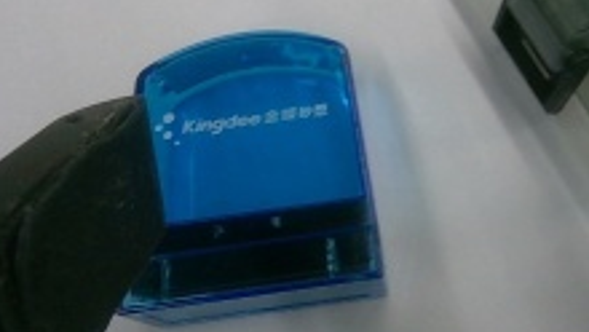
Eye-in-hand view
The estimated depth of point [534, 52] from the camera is 121 millimetres.
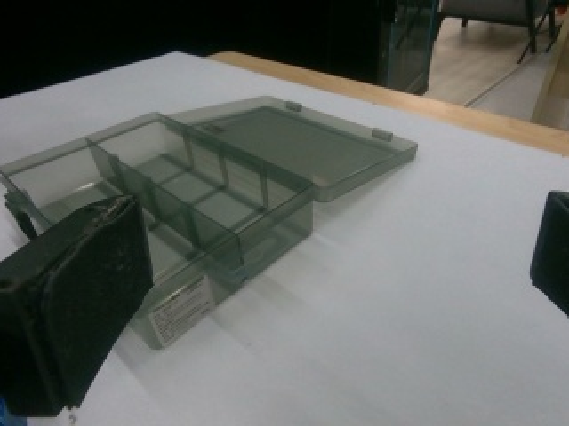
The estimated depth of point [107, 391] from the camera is 192 millimetres.
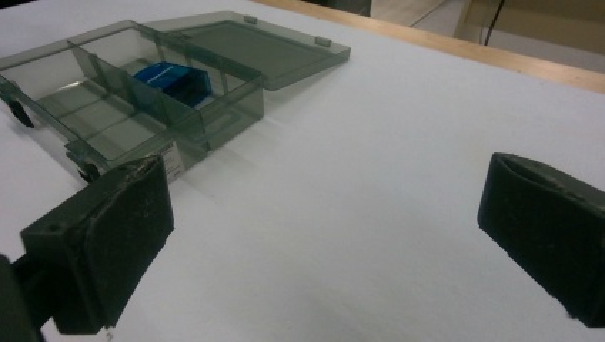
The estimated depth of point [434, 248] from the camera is 177 millimetres.
